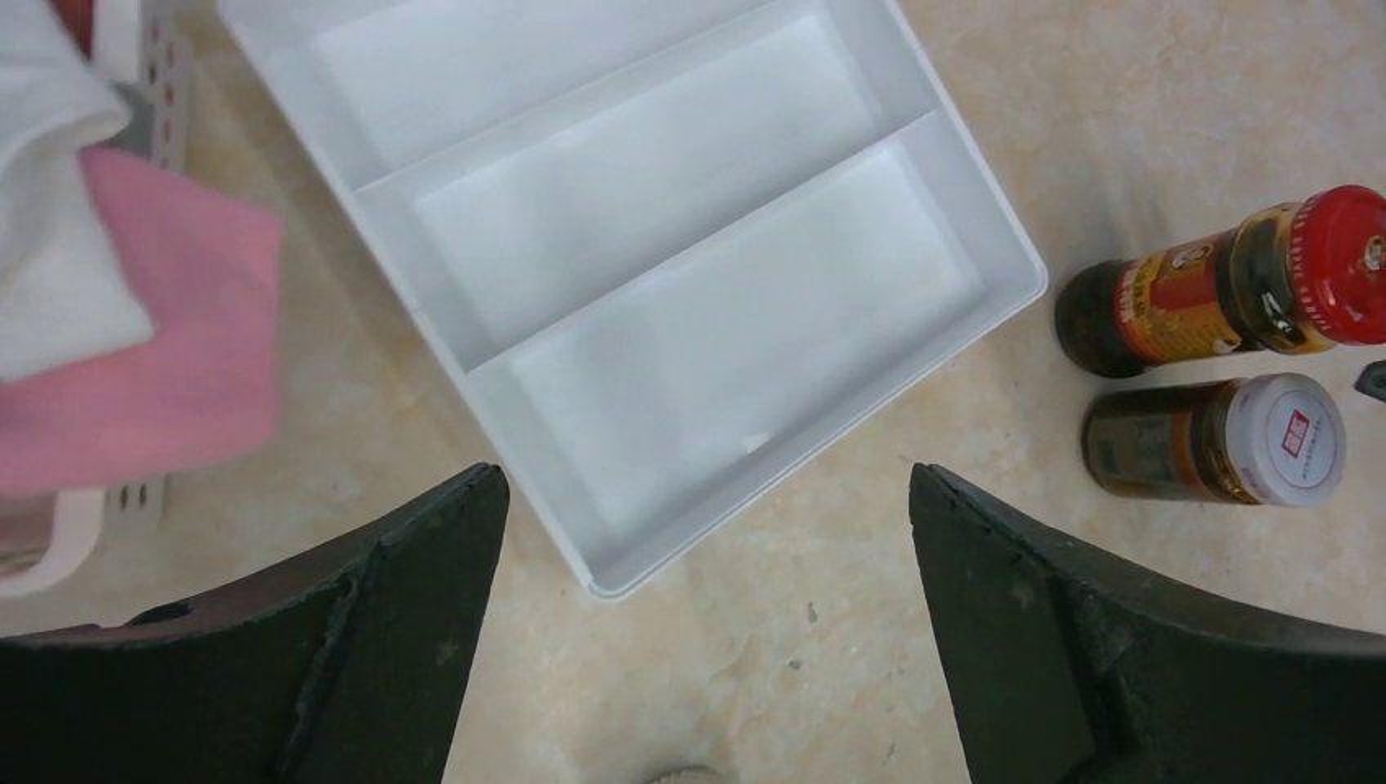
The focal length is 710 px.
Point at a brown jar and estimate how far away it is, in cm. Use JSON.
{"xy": [1229, 441], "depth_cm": 31.8}
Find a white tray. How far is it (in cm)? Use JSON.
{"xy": [670, 196], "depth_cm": 33.7}
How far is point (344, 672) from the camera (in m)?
0.083
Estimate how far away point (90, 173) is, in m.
0.188
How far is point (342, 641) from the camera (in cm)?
8.2
